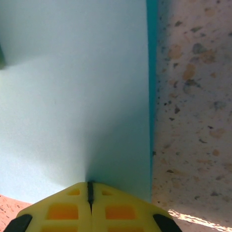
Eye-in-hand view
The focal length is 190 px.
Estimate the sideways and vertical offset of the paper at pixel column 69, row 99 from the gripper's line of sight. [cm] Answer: Left by 0.9 centimetres; up by 4.6 centimetres.
